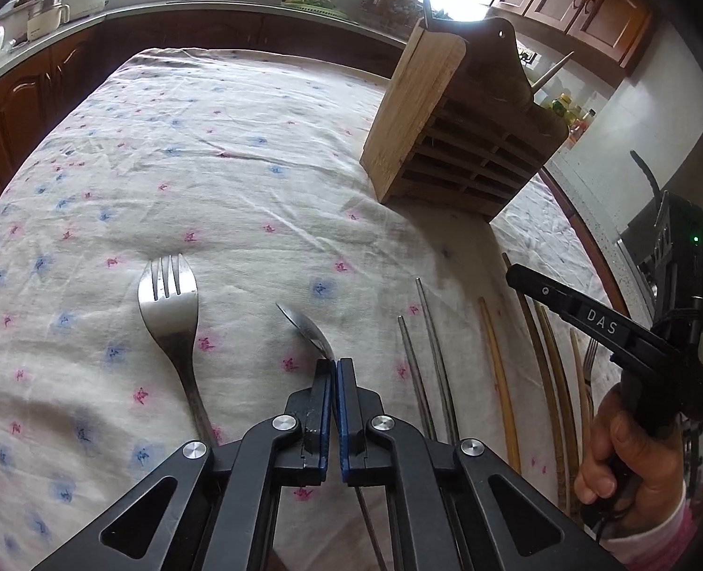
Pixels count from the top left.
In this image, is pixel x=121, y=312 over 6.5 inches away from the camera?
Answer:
No
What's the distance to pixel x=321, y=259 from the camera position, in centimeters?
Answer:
Roughly 16.3 centimeters from the viewpoint.
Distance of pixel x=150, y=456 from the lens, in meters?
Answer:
The camera is 0.079 meters from pixel x=150, y=456.
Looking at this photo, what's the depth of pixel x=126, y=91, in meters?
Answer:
Maybe 0.194 meters.
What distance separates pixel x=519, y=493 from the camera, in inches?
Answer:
Roughly 1.7 inches from the viewpoint.
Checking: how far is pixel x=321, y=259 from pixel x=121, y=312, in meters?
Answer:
That's roughly 0.111 meters.
